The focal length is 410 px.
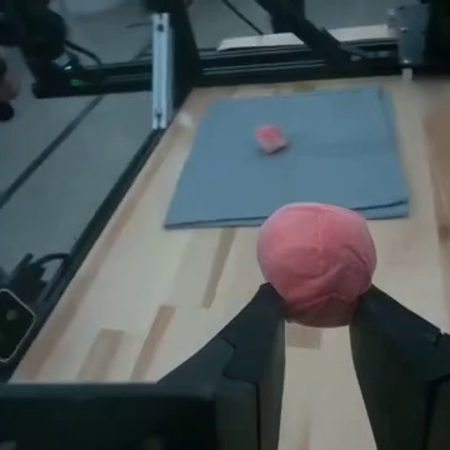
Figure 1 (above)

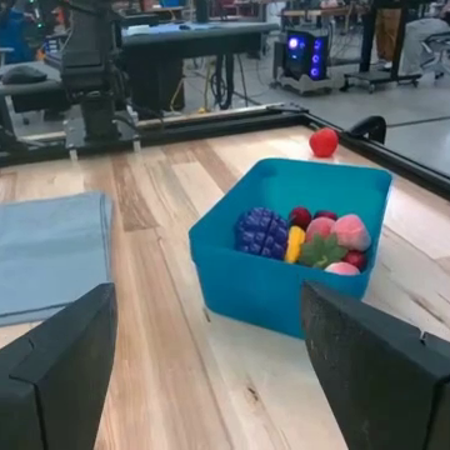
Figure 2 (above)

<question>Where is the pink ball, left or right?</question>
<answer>Right.</answer>
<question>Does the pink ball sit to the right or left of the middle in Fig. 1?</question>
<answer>Right.</answer>
